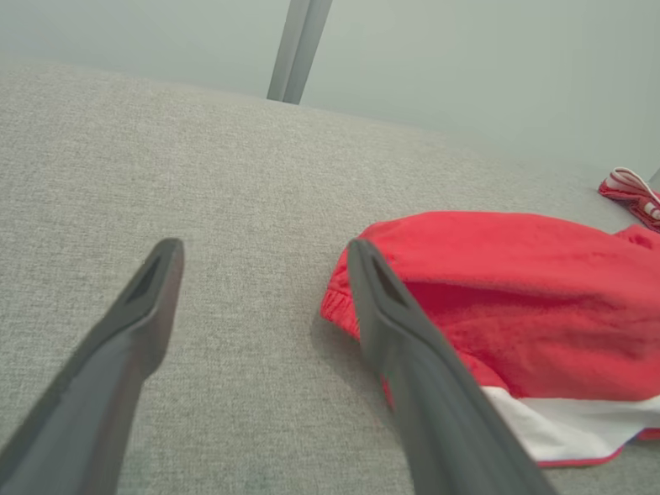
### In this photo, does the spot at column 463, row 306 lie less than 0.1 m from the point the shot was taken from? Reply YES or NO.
NO.

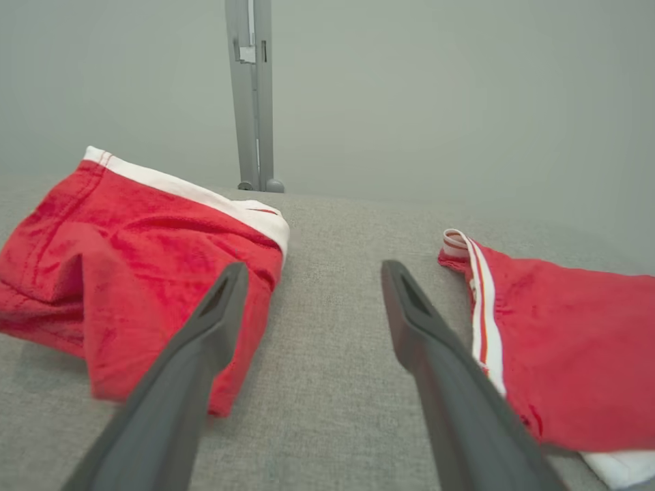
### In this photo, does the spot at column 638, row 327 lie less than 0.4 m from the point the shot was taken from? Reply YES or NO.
YES.

